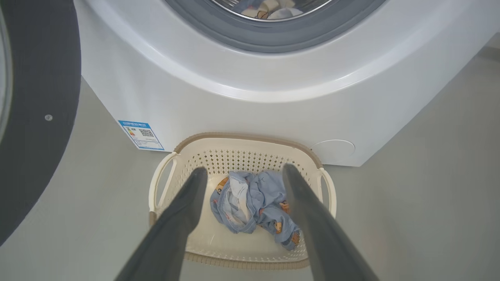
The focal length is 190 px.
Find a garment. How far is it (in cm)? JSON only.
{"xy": [249, 205], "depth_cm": 37.3}
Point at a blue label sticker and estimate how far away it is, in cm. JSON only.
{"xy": [138, 130], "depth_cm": 41.6}
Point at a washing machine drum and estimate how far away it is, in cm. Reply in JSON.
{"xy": [258, 25], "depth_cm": 25.6}
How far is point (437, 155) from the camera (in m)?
0.546
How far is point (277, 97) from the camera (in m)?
0.325
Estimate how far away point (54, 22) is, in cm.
16.8
